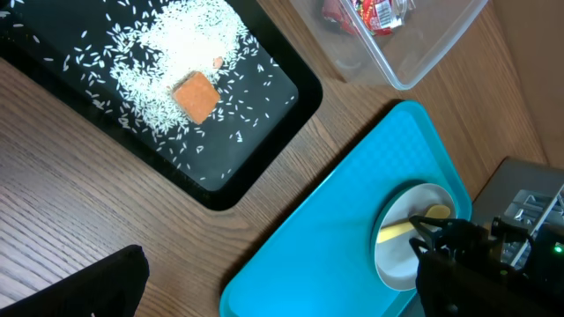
Laterally, the black tray at (x=218, y=193) lies away from the gripper tips by 7.6 centimetres left.
The lateral shift required before the jaws line up with the teal tray at (x=308, y=276) is 3.8 centimetres right.
For the arm to point straight at the teal tray at (x=308, y=276), its up/down shift in the gripper's own frame is 26.4 centimetres down.
Along the tool axis, the teal tray at (x=308, y=276) sits beyond the tool tip by 22.7 centimetres.
The approach depth from the fingertips to the black tray at (x=218, y=193) is about 21.2 centimetres.
